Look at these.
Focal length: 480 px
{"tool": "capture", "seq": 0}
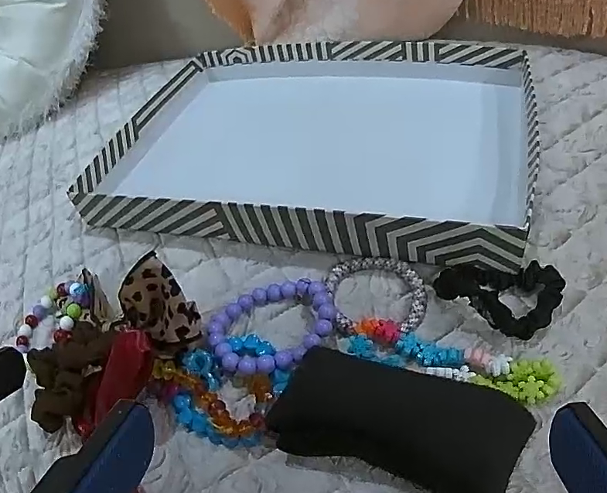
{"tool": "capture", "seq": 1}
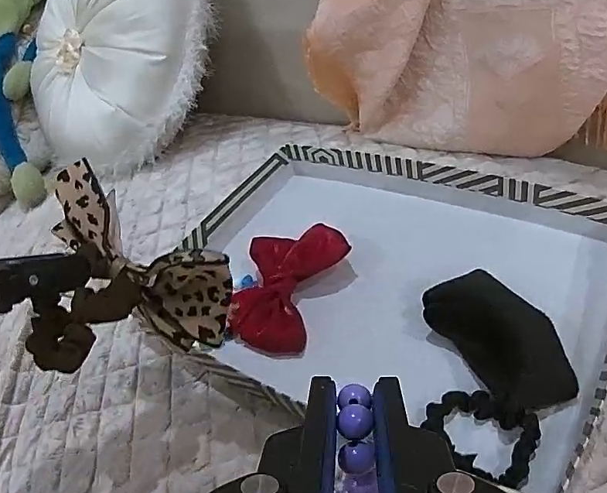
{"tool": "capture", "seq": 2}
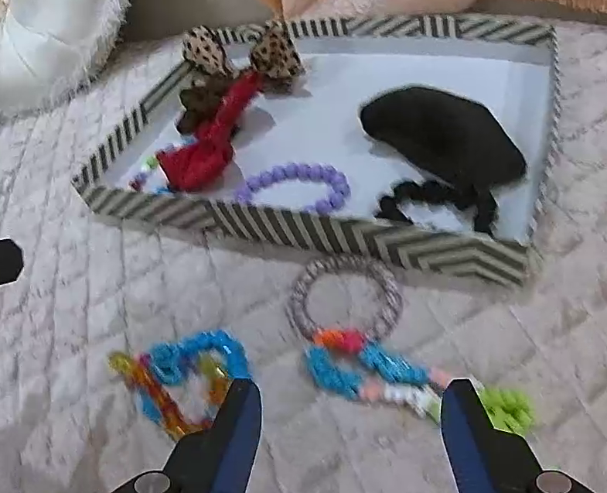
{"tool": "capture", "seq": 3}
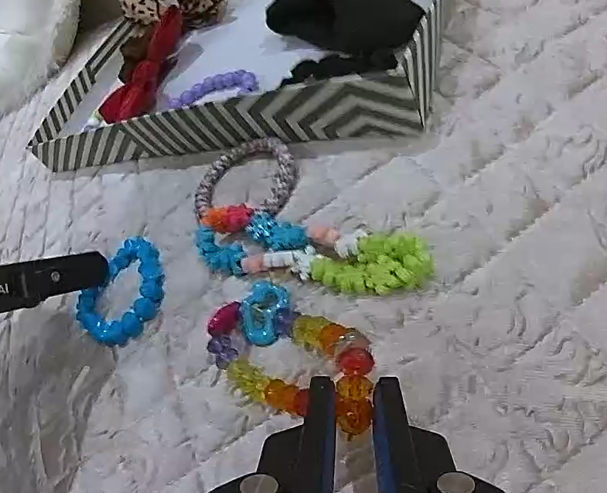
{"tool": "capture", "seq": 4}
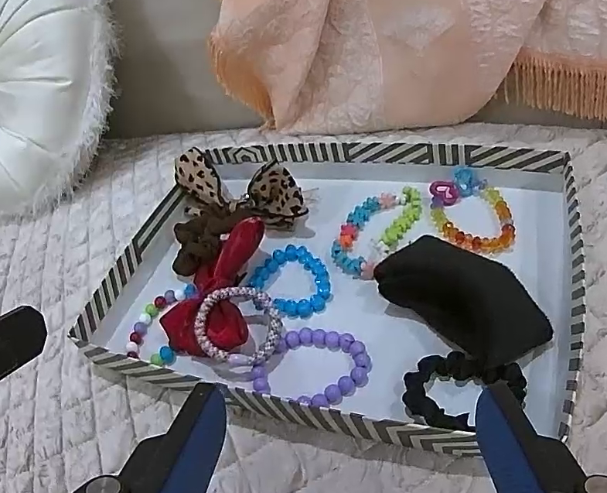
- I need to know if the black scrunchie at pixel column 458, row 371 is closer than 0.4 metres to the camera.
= Yes.
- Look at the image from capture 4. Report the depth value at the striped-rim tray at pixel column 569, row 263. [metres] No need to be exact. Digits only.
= 0.27
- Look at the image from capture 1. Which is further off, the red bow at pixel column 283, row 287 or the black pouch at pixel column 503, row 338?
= red bow
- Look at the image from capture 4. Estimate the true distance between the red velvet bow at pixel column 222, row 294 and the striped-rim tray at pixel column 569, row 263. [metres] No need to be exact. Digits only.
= 0.23
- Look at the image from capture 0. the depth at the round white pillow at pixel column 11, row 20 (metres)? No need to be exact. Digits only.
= 0.48
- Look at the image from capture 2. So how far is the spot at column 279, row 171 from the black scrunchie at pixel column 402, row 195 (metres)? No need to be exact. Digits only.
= 0.09
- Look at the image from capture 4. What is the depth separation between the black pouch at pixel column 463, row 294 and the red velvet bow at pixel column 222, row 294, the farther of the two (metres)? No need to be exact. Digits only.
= 0.06
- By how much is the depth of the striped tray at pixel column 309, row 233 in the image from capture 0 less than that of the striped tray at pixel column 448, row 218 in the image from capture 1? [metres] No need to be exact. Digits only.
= 0.11
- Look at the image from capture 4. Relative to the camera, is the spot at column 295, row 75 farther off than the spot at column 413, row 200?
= Yes.
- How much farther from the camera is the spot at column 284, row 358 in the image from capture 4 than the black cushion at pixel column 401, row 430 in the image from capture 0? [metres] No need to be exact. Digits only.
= 0.12
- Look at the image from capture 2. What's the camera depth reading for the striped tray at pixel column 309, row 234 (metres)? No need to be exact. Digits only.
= 0.26
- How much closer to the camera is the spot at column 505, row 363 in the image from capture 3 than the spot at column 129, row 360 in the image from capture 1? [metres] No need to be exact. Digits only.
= 0.23
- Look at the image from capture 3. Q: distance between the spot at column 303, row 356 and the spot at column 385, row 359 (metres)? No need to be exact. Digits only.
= 0.03
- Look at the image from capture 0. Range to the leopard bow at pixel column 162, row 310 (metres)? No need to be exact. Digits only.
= 0.24
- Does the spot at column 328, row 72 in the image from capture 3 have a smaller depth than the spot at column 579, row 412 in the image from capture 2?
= No.
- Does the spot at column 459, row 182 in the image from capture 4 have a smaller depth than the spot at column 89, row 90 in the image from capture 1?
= Yes.
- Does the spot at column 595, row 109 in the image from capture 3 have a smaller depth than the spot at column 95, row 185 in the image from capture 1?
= Yes.
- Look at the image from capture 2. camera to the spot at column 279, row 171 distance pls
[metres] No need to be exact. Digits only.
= 0.32
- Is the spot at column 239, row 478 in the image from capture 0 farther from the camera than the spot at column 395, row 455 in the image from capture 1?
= Yes.
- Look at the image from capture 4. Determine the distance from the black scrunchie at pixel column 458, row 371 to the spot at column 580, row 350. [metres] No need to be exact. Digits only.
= 0.07
